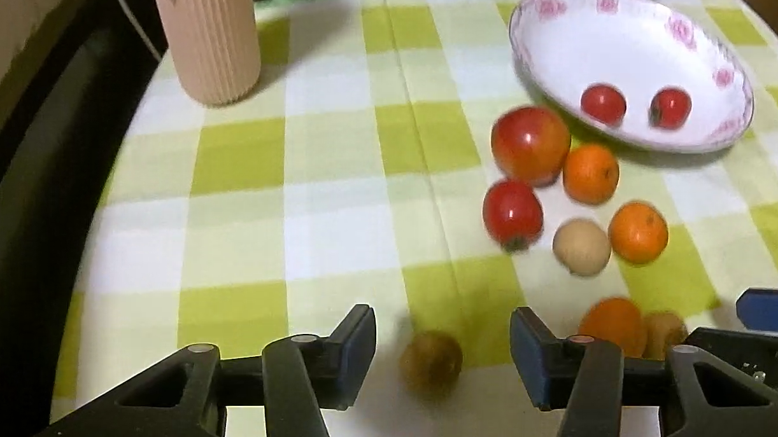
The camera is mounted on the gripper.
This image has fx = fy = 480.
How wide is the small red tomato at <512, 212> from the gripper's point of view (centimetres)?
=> 3.3
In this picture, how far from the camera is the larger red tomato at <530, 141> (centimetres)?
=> 24.3
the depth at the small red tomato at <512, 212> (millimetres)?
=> 227
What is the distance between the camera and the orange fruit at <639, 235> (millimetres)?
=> 229
